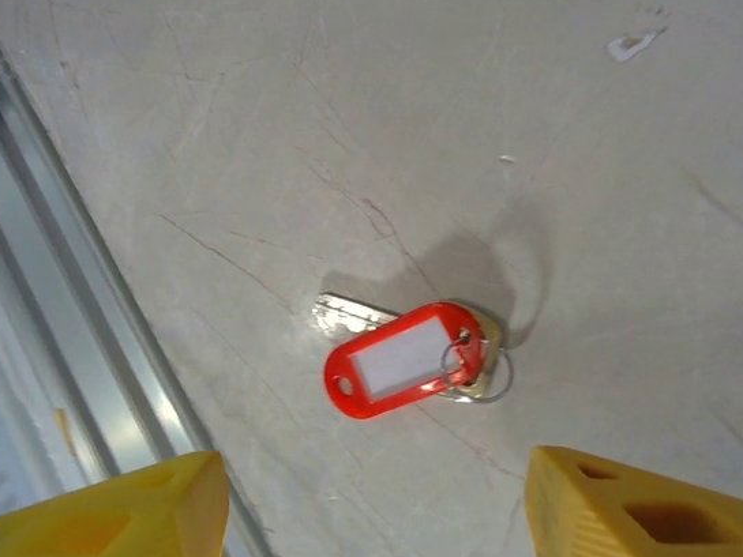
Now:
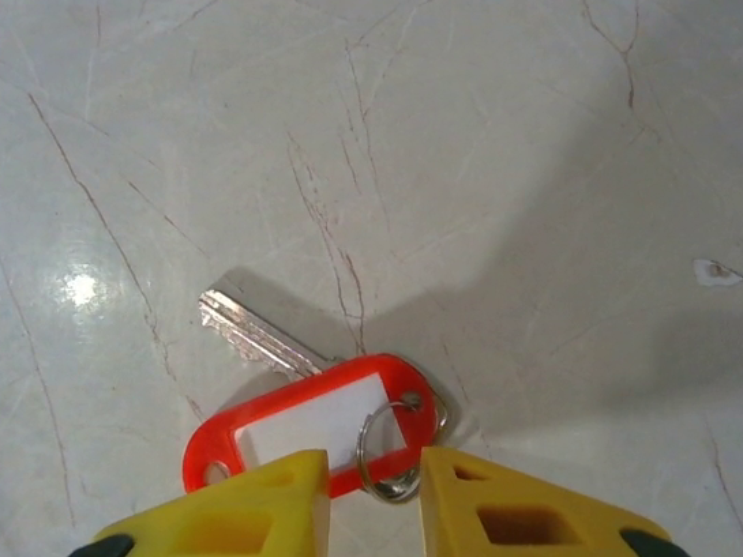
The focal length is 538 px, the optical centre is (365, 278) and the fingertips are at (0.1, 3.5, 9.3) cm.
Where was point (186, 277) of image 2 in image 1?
[288, 267]
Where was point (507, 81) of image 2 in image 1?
[403, 13]
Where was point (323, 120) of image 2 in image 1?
[308, 124]
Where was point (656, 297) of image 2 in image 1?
[590, 94]
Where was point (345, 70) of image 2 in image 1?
[303, 82]
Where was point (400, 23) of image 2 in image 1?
[317, 28]
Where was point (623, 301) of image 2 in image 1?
[566, 112]
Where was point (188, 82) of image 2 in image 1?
[228, 153]
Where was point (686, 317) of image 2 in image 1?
[622, 94]
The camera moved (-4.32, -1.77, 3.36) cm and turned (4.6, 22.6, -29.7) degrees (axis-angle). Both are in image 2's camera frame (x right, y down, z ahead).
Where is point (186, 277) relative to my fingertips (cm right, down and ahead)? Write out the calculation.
Match in image 1: (288, 267)
Lens distortion: small
Without the rotation = (288, 267) rotated by (-4.6, -22.6, 29.7) degrees = (63, 209)
Disparity in x = 63 - 186 = -123 px
Pixels from centre = 63 - 365 = -302 px
Depth = (focal length × move right - pixels from centre × move ahead) / disparity = (538 × (-4.32) - (-302) × 3.36) / (-123) = (-2324.16 - (-1014.72)) / (-123) = -1309.44 / (-123) = 10.6 cm
Right of the camera = (x - centre x) × depth / focal length = (186 - 365) × 10.6 / 538 = -3.5 cm
Down from the camera = (y - centre y) × depth / focal length = (277 - 278) × 10.6 / 538 = 0.0 cm
Offset = (right, down, depth) - fingertips = (-3.5, 0.0, 10.6) - (0.1, 3.5, 9.3) = (-3.6, -3.5, 1.3) cm
Between the fingers? no
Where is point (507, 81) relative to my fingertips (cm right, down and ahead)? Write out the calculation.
Match in image 1: (403, 13)
Lens distortion: small
Without the rotation = (403, 13) rotated by (-4.6, -22.6, 29.7) degrees = (312, 61)
Disparity in x = 312 - 507 = -195 px
Pixels from centre = 312 - 365 = -53 px
Depth = (focal length × move right - pixels from centre × move ahead) / disparity = (538 × (-4.32) - (-53) × 3.36) / (-195) = (-2324.16 - (-178.08)) / (-195) = -2146.08 / (-195) = 11.0 cm
Right of the camera = (x - centre x) × depth / focal length = (507 - 365) × 11.0 / 538 = 2.9 cm
Down from the camera = (y - centre y) × depth / focal length = (81 - 278) × 11.0 / 538 = -4.0 cm
Offset = (right, down, depth) - fingertips = (2.9, -4.0, 11.0) - (0.1, 3.5, 9.3) = (2.8, -7.5, 1.7) cm
Between the fingers? no
